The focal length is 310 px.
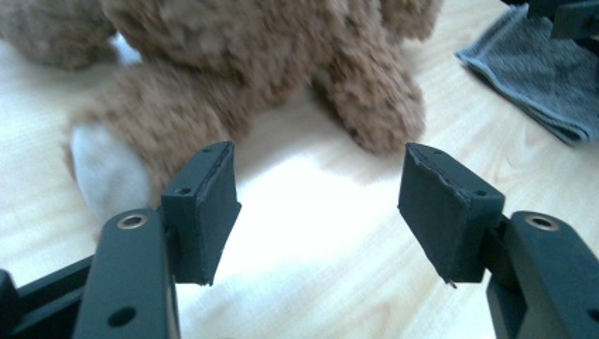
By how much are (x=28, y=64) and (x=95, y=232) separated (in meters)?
0.126

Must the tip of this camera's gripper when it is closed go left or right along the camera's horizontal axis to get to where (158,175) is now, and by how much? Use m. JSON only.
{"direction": "left", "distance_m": 0.063}

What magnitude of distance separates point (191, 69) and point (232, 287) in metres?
0.114

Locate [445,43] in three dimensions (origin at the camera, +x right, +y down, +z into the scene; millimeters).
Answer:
(157, -136, 328)

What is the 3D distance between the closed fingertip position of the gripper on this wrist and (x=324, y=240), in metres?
0.073

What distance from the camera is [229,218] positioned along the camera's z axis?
9.9 centimetres

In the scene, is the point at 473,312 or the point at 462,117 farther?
the point at 462,117

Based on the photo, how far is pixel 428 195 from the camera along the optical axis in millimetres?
89

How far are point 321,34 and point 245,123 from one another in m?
0.067

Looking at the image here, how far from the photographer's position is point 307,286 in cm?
15.1

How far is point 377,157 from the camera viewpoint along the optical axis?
0.689ft

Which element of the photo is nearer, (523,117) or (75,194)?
(75,194)

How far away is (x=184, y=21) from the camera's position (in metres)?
0.144

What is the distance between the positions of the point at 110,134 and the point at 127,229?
0.078m

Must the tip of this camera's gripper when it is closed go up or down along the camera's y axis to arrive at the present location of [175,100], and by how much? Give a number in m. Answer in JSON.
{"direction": "up", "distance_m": 0.029}

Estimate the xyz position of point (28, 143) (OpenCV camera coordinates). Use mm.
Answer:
(-141, -14, 159)

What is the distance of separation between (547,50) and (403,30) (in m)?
0.179

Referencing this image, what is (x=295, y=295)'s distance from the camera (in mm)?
147

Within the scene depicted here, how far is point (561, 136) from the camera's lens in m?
0.275

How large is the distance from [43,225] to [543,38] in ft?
1.405

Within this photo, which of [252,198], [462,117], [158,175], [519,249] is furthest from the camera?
[462,117]

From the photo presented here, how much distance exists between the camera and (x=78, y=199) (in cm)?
14.8

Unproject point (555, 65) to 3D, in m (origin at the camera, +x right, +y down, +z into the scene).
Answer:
(0.260, -0.106, 0.309)

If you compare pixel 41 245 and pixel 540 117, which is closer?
pixel 41 245

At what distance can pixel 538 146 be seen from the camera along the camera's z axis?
0.263 metres

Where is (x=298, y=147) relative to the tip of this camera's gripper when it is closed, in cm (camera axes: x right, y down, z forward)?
(-0.5, -1.0, 9.1)

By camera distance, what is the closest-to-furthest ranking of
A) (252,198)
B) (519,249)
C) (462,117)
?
(519,249) → (252,198) → (462,117)
